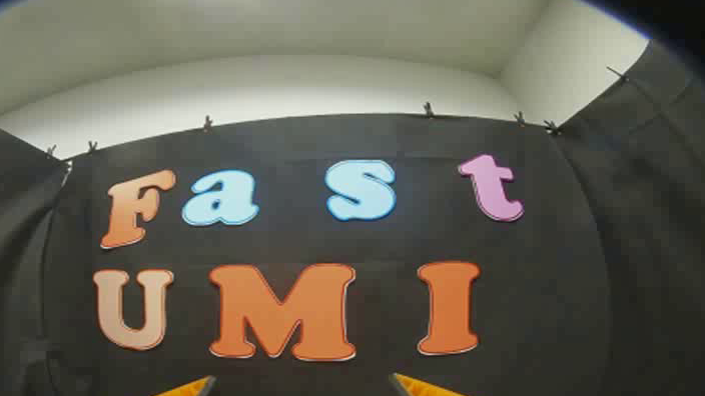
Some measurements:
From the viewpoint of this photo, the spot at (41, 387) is 18 inches away.
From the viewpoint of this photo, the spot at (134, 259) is 30 inches away.
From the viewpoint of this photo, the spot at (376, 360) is 26 inches away.
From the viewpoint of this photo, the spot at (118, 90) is 68 inches away.
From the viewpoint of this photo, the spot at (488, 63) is 96 inches away.
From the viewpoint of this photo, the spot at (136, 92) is 69 inches away.
